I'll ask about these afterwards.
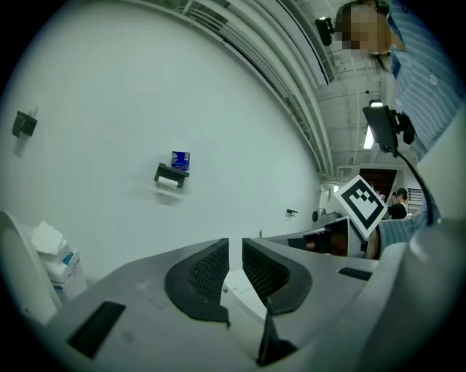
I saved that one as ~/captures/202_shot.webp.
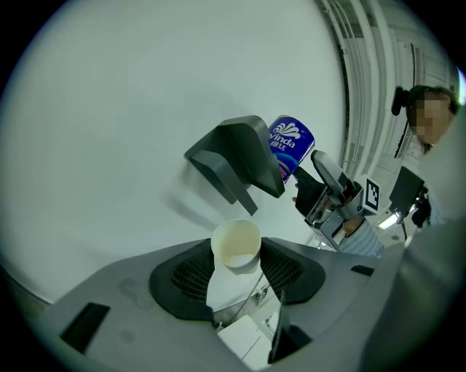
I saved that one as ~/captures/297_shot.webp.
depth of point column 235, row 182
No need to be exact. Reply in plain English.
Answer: Along the camera's viewing axis, point column 235, row 182 is 6 inches out.
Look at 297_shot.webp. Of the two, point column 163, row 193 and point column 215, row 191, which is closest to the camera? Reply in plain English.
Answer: For point column 163, row 193 versus point column 215, row 191, closer to the camera is point column 163, row 193.
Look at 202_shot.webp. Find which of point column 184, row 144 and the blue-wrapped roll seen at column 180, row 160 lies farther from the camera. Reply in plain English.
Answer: Measured from the camera, the farther of point column 184, row 144 and the blue-wrapped roll seen at column 180, row 160 is point column 184, row 144.
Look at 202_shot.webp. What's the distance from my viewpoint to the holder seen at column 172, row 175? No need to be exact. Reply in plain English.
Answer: The holder seen at column 172, row 175 appears at a camera distance of 24 inches.
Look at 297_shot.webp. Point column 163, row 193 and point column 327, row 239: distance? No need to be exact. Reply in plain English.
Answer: A straight line from point column 163, row 193 to point column 327, row 239 would be 12 inches long.
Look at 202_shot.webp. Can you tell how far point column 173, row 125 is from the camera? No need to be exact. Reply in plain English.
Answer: The depth at point column 173, row 125 is 23 inches.
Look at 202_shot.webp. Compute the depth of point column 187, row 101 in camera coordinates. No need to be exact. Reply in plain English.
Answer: From where the picture was taken, point column 187, row 101 is about 24 inches away.
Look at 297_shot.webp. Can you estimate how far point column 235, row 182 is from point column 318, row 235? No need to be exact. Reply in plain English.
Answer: Taking depth into account, point column 318, row 235 and point column 235, row 182 are 8 inches apart.
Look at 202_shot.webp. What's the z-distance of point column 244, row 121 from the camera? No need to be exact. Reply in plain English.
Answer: The depth of point column 244, row 121 is 37 inches.
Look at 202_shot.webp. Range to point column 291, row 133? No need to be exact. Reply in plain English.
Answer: The z-distance from the camera to point column 291, row 133 is 65 inches.
